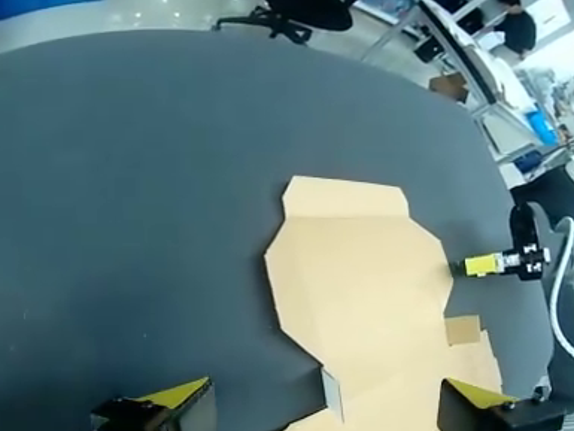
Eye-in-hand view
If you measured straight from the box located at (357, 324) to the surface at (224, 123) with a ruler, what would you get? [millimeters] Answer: 244 mm
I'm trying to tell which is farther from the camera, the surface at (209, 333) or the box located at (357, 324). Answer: the box located at (357, 324)
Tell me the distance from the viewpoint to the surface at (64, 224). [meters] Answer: 0.206 m
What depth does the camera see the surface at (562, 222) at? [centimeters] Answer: 34.1 cm
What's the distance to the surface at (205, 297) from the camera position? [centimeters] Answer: 23.4 cm
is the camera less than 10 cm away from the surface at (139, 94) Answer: no
